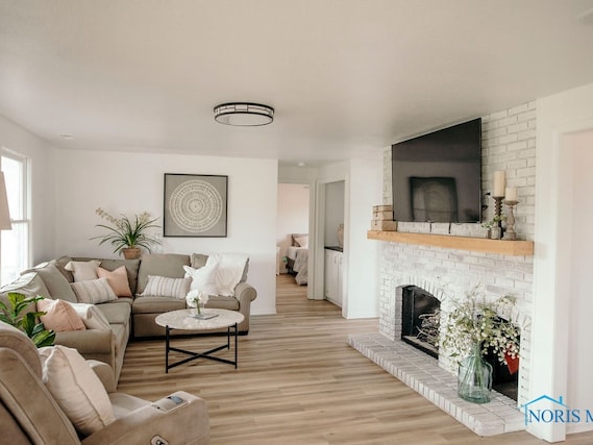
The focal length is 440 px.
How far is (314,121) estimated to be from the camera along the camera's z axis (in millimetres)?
3940

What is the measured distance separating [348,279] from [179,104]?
12.8 feet

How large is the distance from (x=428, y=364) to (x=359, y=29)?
3.29 metres

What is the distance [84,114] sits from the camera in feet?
12.6

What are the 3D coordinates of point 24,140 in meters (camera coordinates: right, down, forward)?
(-2.84, -0.86, 4.60)

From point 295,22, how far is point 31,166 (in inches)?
165

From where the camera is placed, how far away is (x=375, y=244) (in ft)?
21.6

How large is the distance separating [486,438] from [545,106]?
234 cm

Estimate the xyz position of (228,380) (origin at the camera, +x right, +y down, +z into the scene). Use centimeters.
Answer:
(-62, 144, 399)

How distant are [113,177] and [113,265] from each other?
127cm

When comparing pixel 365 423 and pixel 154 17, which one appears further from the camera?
pixel 365 423

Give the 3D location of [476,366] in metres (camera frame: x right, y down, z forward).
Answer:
(1.40, 1.12, 3.39)

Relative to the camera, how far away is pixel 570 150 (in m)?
2.99

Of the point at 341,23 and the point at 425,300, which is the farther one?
the point at 425,300

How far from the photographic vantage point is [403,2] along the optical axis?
5.64 ft

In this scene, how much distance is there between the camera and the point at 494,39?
205 centimetres

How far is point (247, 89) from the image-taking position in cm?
297

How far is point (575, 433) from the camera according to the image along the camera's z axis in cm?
311

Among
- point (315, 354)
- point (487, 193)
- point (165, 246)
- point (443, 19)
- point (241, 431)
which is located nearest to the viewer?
point (443, 19)

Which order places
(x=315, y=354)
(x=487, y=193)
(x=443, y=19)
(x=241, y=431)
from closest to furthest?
1. (x=443, y=19)
2. (x=241, y=431)
3. (x=487, y=193)
4. (x=315, y=354)

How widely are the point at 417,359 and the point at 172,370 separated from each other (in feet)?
7.87

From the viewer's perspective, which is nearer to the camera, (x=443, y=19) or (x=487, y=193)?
(x=443, y=19)

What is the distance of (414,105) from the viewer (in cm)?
334
